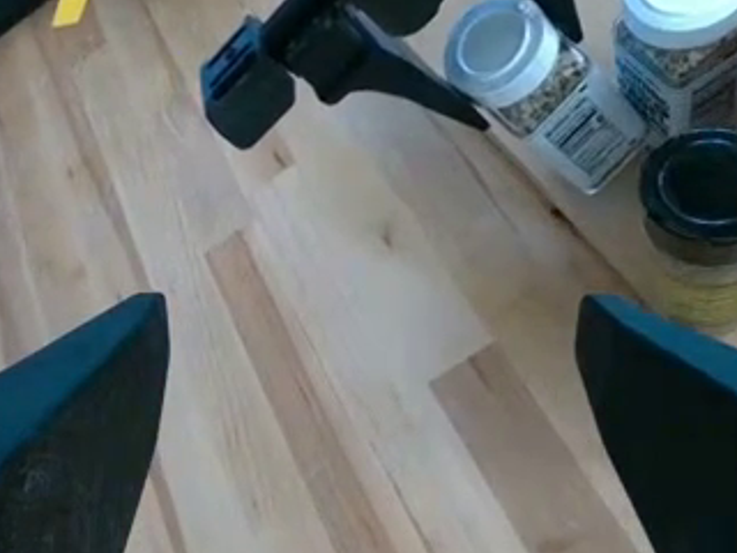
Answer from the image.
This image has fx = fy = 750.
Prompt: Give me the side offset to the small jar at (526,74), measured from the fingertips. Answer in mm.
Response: Looks like 72 mm right.

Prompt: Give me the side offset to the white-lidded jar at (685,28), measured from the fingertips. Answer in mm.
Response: Looks like 129 mm right.

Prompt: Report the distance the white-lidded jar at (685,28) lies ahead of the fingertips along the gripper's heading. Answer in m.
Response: That'd be 0.183 m.

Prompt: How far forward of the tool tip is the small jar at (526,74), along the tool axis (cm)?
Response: Approx. 18.2 cm.

